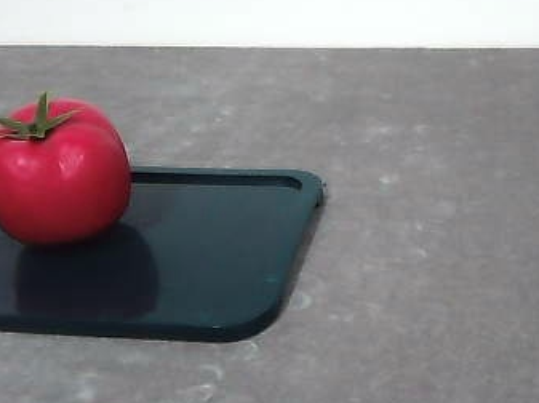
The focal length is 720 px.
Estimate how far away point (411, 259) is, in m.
0.38
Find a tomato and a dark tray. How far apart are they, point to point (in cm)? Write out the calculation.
Tomato: at (53, 165), depth ≈ 36.1 cm
Dark tray: at (199, 261), depth ≈ 38.1 cm
Gap across the image ≈ 8.3 cm
Depth gap = 38.1 - 36.1 = 2.0 cm
Total distance = √(gap across the image² + depth gap²) = √(8.3² + 2.0²) = 8.5 cm
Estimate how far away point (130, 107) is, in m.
0.58
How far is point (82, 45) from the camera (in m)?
0.73
